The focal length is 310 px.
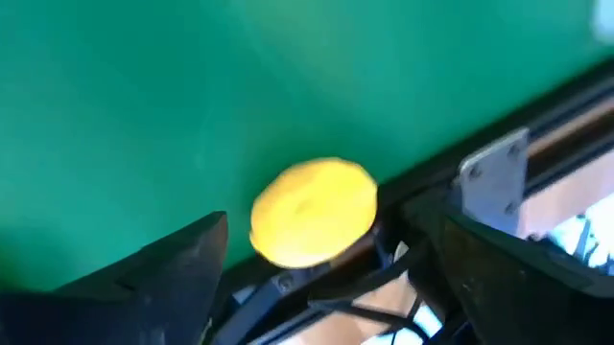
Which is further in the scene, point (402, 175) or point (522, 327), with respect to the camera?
point (402, 175)

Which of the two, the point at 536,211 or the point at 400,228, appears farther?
the point at 536,211

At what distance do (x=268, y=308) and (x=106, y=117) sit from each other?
12.0cm

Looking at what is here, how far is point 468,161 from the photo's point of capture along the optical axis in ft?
0.575

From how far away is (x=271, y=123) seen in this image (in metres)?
0.154

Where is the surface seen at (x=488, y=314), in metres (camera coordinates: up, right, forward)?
(-0.040, 0.051, 0.085)

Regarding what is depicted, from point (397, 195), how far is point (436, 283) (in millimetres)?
51

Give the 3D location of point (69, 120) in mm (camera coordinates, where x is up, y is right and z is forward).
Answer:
(22, -99, 129)

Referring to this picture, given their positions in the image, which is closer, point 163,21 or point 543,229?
point 163,21

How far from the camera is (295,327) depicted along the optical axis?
7.20 inches

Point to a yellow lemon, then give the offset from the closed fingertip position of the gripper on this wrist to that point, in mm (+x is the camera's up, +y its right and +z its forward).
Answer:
(314, 211), offset (2, -7, 23)

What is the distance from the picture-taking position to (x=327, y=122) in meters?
0.162

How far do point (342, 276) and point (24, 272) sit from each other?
0.164 m

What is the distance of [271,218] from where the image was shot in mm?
131

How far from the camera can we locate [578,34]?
17.8cm

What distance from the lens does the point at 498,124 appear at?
18.9 centimetres

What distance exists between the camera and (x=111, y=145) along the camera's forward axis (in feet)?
0.454
